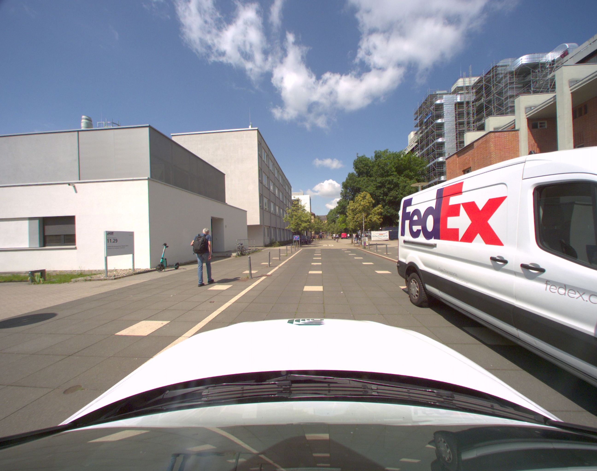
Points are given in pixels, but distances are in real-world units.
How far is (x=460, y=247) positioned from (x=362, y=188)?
45.6 m

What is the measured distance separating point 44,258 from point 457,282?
17169mm

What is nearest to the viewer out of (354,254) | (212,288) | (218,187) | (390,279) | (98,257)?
(212,288)

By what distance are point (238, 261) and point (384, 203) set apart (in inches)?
1577

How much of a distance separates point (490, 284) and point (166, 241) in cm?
1334

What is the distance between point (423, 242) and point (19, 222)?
18.2 meters

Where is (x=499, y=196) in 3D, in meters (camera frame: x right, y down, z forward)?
(2.36, -0.44, 2.67)

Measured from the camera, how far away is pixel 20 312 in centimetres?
480

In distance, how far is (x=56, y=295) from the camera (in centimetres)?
638

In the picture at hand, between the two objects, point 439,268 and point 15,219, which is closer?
point 439,268

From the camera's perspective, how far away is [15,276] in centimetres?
1038

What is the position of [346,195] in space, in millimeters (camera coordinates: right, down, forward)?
(10897, -9590, 55784)

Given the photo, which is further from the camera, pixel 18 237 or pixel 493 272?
pixel 18 237

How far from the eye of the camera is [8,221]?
11.4m

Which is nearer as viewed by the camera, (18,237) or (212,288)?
(212,288)

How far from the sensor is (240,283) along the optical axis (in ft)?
23.8

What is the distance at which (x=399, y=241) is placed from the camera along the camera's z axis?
5.72 metres

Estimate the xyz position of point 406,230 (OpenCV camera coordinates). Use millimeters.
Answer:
(2456, -79, 5275)

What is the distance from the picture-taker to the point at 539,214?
2.33 meters

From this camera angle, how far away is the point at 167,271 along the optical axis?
33.5 ft

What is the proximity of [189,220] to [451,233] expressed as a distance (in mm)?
14294

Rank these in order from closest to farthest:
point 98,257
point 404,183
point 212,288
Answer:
point 212,288
point 98,257
point 404,183

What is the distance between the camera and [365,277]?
8.07 metres
